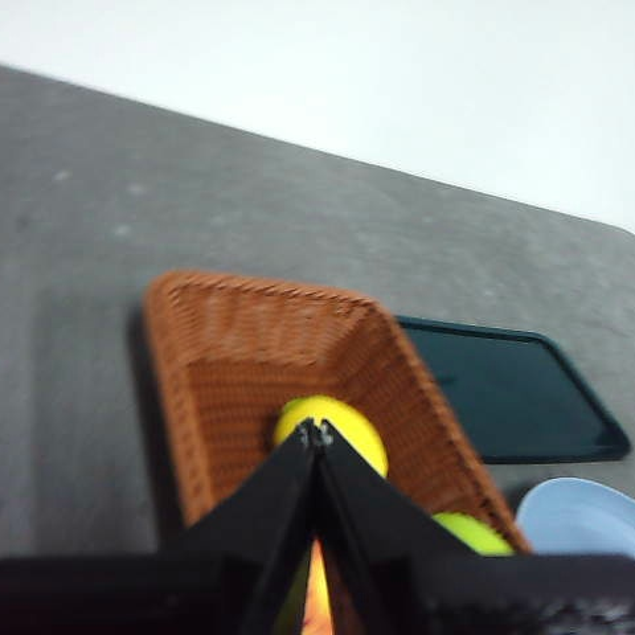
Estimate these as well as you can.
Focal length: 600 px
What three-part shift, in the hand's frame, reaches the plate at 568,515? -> right: 195 mm, down: 236 mm and forward: 281 mm
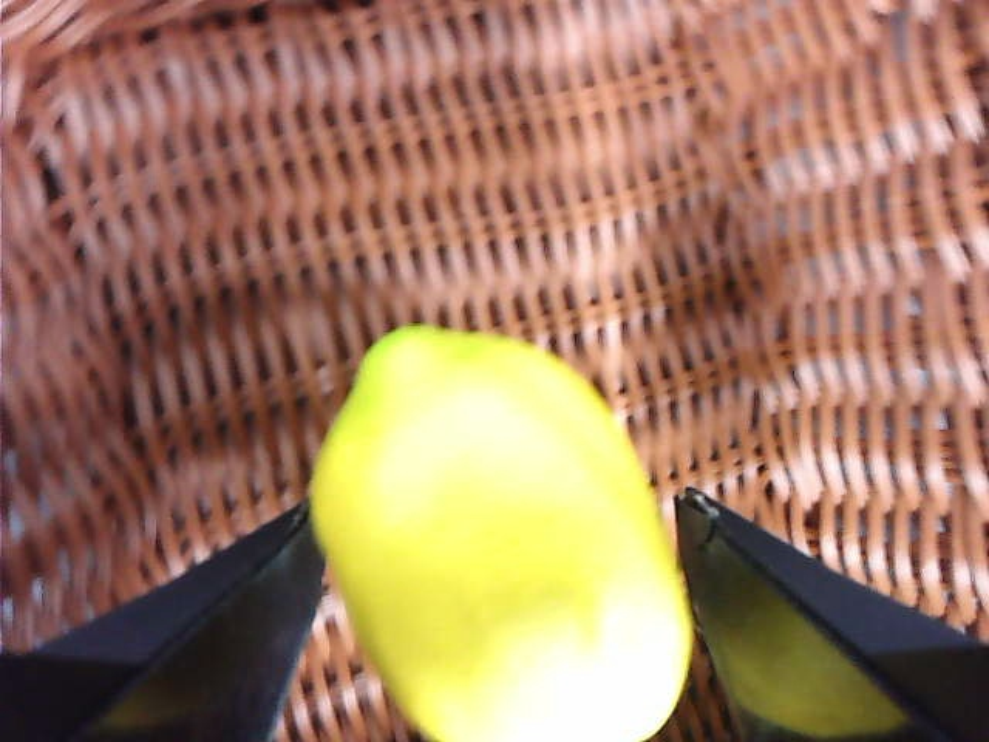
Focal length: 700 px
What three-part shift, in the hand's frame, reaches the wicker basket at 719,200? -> right: 46 mm, up: 52 mm and forward: 54 mm
